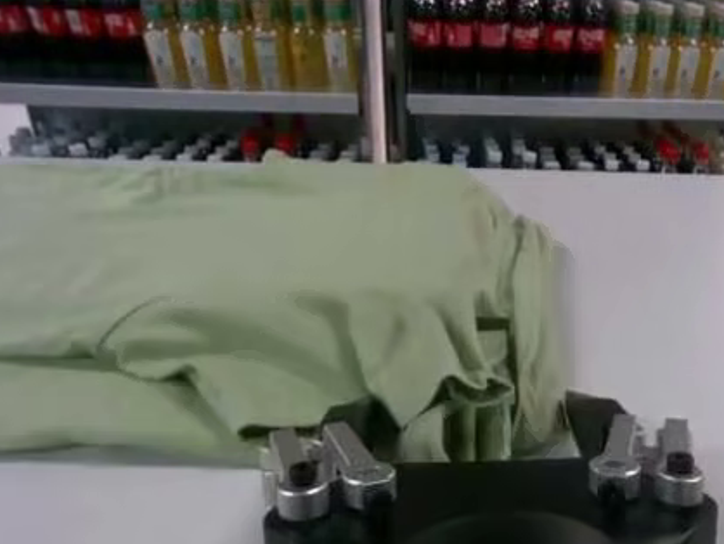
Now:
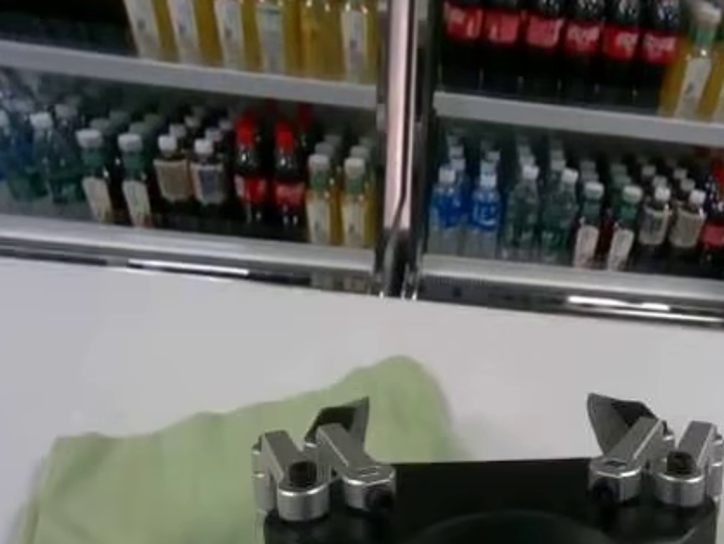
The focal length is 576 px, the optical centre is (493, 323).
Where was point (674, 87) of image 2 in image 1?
[609, 72]
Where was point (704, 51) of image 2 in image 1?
[629, 38]
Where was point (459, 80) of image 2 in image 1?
[427, 83]
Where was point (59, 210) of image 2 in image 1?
hidden
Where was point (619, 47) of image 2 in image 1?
[557, 42]
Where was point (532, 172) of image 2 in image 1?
[497, 155]
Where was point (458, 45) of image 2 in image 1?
[423, 53]
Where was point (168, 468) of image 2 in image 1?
[235, 220]
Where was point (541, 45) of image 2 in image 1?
[492, 46]
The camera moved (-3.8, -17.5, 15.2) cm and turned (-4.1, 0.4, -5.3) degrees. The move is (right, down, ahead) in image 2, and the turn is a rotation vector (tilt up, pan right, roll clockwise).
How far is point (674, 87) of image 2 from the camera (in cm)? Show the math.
Same point in image 1: (609, 72)
Lens distortion: small
With the camera's turn undone = (609, 72) rotated by (4.1, -0.4, 5.3) degrees = (634, 34)
Disparity in y = 34 - 87 = -53 px
Pixels from centre = 34 - 323 = -289 px
Depth = (focal length * move down - pixels from centre * move ahead) / disparity = (576 * (-17.5) - (-289) * 15.2) / (-53) = (-10080 - (-4392.8)) / (-53) = -5687.2 / (-53) = 107.3 cm
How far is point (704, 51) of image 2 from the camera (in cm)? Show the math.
Same point in image 1: (629, 38)
Lens distortion: small
With the camera's turn undone = (629, 38) rotated by (4.1, -0.4, 5.3) degrees = (659, 0)
Disparity in y = 0 - 51 = -51 px
Pixels from centre = 0 - 323 = -323 px
Depth = (focal length * move down - pixels from centre * move ahead) / disparity = (576 * (-17.5) - (-323) * 15.2) / (-51) = (-10080 - (-4909.6)) / (-51) = -5170.4 / (-51) = 101.4 cm
